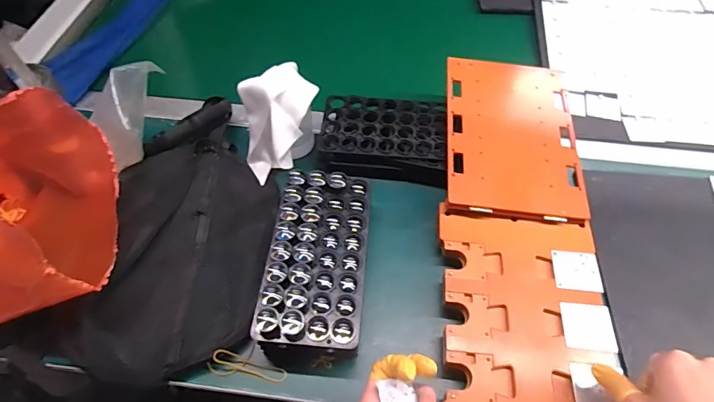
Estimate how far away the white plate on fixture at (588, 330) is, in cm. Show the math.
Edge pixels: (562, 327), (613, 327)
Real span ≈ 5.0 cm
Span in the image = 613 − 562 = 51 px
Focal length ≈ 420 px
Distance from the camera = focal length × real span ÷ span in the image = 420 × 5.0 ÷ 51 = 41.2 cm
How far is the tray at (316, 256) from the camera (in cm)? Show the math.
Edge pixels: (316, 169), (301, 365)
Real span ≈ 21.3 cm
Span in the image = √((316 − 301)² + (365 − 169)²) = 197 px
Distance from the camera = focal length × real span ÷ span in the image = 420 × 21.3 ÷ 197 = 45.4 cm
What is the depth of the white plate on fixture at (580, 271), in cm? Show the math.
Edge pixels: (553, 271), (599, 271)
Real span ≈ 5.0 cm
Span in the image = 599 − 553 = 46 px
Distance from the camera = focal length × real span ÷ span in the image = 420 × 5.0 ÷ 46 = 45.7 cm
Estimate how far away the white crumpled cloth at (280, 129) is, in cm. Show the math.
Edge pixels: (264, 71), (264, 184)
Real span ≈ 14.1 cm
Span in the image = 184 − 71 = 113 px
Distance from the camera = focal length × real span ÷ span in the image = 420 × 14.1 ÷ 113 = 52.4 cm
